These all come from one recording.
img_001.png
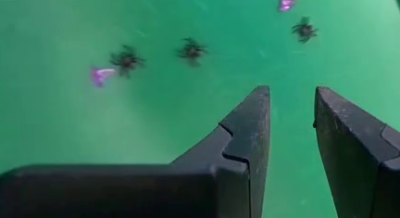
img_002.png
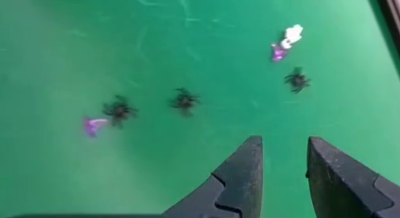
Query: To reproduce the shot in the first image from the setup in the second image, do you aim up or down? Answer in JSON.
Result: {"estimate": "down"}
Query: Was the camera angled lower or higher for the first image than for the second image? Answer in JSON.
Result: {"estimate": "lower"}
